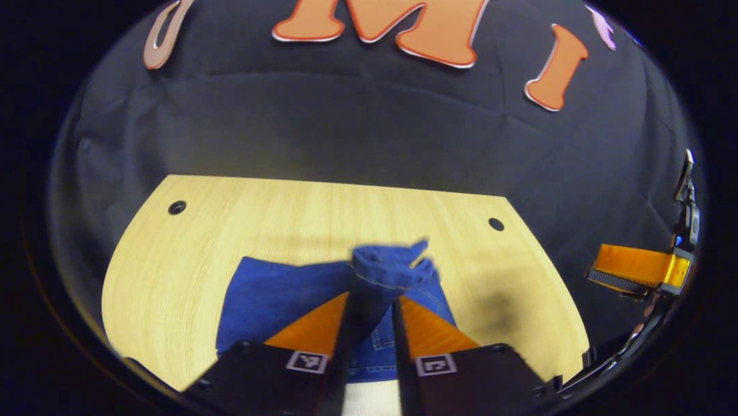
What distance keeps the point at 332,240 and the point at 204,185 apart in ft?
1.56

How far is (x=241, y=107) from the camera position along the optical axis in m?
0.39

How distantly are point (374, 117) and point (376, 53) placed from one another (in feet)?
0.54

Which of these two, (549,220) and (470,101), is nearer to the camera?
(470,101)

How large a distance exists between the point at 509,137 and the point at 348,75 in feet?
1.50

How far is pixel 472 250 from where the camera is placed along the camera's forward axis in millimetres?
508

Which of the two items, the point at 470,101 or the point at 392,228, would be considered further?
the point at 392,228

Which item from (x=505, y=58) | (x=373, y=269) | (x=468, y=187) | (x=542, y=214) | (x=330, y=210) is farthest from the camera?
(x=542, y=214)

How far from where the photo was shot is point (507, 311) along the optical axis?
0.36 meters

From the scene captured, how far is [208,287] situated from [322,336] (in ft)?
1.24

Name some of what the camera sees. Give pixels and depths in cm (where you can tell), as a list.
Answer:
- black booth wall [350, 130]: 47.3 cm
- light wooden table [164, 261]
- blue jeans [267, 298]

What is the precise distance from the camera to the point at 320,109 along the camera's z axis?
16.45 inches

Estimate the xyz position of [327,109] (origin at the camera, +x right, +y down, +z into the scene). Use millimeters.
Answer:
(-90, -237, 418)

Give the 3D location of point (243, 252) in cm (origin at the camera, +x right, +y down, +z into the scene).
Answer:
(-26.9, 10.8, 40.9)

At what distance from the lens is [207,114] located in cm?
37.8

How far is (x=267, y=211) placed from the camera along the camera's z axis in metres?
0.52

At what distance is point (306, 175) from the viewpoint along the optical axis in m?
0.60

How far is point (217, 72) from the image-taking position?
29.5cm
